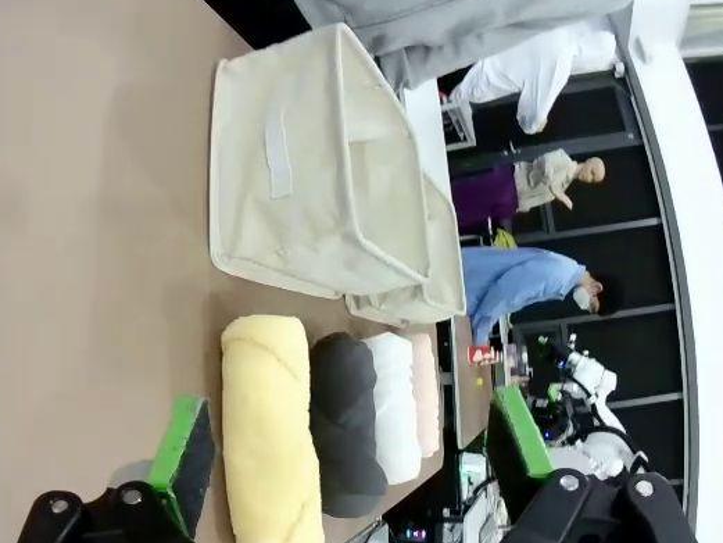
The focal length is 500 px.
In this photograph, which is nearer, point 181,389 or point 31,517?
point 31,517

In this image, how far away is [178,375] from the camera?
37.0 centimetres

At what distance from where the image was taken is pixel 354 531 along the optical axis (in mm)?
635

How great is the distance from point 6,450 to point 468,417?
219.1cm

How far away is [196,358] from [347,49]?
328mm

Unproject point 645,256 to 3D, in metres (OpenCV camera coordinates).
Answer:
(2.542, -0.129, 4.003)

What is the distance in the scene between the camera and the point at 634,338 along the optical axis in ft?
12.83

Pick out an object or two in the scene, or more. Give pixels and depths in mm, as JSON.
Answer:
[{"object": "yellow towel", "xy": [269, 438], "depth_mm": 384}]

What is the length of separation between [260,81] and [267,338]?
23.7 centimetres

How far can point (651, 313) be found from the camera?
3.88 m

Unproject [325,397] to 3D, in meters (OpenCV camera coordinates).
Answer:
(-0.039, 0.138, 0.536)

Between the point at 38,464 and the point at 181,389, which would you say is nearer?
the point at 38,464

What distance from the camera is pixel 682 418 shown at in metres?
3.52

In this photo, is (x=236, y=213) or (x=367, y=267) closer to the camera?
(x=236, y=213)

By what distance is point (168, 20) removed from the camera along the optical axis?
40.0cm

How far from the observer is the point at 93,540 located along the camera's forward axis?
82mm

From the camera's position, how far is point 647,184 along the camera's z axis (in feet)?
13.41

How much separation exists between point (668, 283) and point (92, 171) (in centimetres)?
457.7
